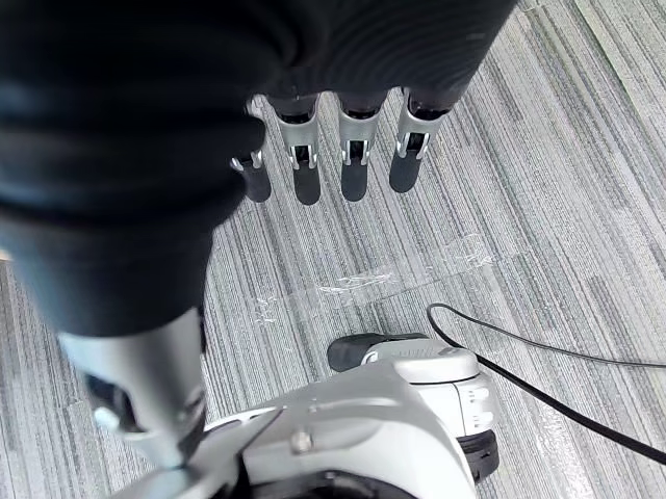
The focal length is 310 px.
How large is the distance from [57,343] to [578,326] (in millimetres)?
984

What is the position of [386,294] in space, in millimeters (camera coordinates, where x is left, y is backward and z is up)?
(-117, -587, -62)

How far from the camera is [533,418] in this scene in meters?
0.53

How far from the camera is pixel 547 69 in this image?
61.3cm

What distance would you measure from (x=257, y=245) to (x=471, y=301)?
0.42 meters

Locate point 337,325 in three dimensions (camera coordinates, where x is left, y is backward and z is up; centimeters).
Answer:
(-2.6, -58.9, -12.1)

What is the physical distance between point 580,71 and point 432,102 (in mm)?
736

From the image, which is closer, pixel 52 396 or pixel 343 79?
pixel 343 79

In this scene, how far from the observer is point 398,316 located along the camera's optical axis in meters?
0.58

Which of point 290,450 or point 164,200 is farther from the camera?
point 290,450

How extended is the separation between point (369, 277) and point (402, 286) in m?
0.06

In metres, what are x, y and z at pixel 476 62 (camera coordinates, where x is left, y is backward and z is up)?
(-0.038, -0.079, 0.050)

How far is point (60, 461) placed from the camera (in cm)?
60.6

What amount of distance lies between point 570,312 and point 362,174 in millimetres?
566

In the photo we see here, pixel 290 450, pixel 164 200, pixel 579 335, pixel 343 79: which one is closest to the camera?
pixel 164 200

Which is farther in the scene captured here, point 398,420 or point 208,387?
point 208,387

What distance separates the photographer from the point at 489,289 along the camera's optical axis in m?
0.57

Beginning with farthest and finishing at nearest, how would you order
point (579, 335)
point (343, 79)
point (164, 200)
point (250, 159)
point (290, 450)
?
point (579, 335)
point (250, 159)
point (290, 450)
point (343, 79)
point (164, 200)

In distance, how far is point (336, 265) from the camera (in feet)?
1.99

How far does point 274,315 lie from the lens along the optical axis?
604 millimetres

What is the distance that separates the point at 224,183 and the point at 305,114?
3.61 inches

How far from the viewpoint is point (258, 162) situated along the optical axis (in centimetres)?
16.3

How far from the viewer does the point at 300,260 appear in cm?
61.6
